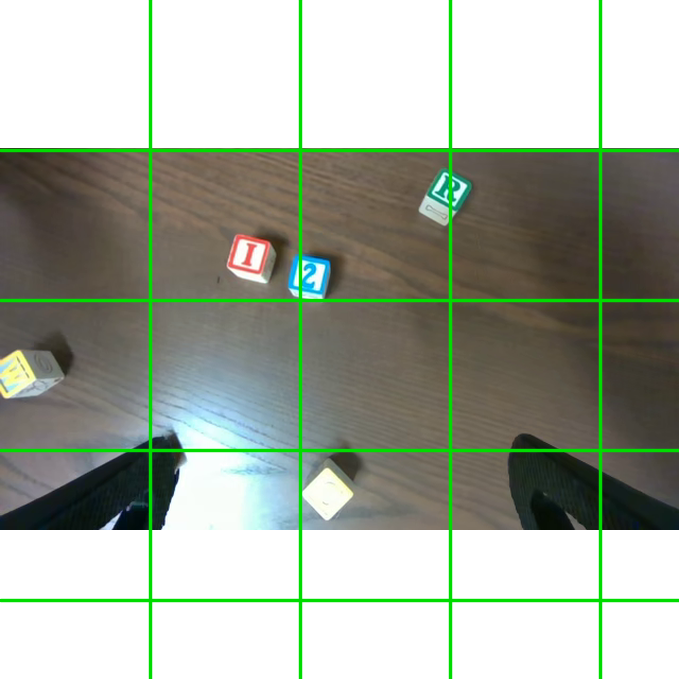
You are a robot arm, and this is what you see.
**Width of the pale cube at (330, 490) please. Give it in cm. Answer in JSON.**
{"estimate_cm": 3.5}

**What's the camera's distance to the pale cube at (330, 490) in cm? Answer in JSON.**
{"estimate_cm": 26.6}

